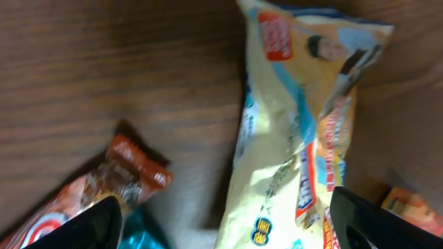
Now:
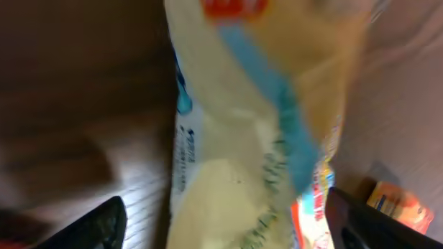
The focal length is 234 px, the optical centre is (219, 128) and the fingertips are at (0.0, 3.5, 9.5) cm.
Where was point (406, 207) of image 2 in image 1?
[413, 206]
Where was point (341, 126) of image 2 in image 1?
[351, 132]
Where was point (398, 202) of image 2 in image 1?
[406, 202]
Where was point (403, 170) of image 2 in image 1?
[415, 179]
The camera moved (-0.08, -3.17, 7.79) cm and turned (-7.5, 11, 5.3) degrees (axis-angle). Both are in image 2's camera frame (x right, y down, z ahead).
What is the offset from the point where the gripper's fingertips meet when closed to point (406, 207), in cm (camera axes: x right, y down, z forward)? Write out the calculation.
In image 1: (413, 206)
Lens distortion: small
Without the rotation = (413, 206) rotated by (7.5, -11, -5.3) degrees = (347, 152)
Shift in x = 347 − 406 = -59 px
Pixels from centre = 347 − 219 = 128 px
Depth = (focal length × move right − pixels from centre × move ahead) / shift = (234 × (-0.08) − 128 × 7.79) / (-59) = (-18.72 − 997.12) / (-59) = -1015.84 / (-59) = 17.2 cm
Right of the camera ≈ 13.9 cm
Down from the camera ≈ 5.9 cm
From the fingertips = (right, down, depth) − fingertips = (13.9, 5.9, 17.2) − (0.0, 3.5, 9.5) = (13.9, 2.4, 7.7) cm
If I closed now, would that point be between the fingertips? no
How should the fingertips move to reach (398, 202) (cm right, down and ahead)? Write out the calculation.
In image 1: (406, 202)
Lens distortion: small
Without the rotation = (406, 202) rotated by (7.5, -11, -5.3) degrees = (342, 150)
Shift in x = 342 − 398 = -56 px
Pixels from centre = 342 − 219 = 123 px
Depth = (focal length × move right − pixels from centre × move ahead) / shift = (234 × (-0.08) − 123 × 7.79) / (-56) = (-18.72 − 958.17) / (-56) = -976.89 / (-56) = 17.4 cm
Right of the camera ≈ 13.5 cm
Down from the camera ≈ 5.6 cm
From the fingertips = (right, down, depth) − fingertips = (13.5, 5.6, 17.4) − (0.0, 3.5, 9.5) = (13.5, 2.1, 7.9) cm
If I closed now, would that point be between the fingertips? no
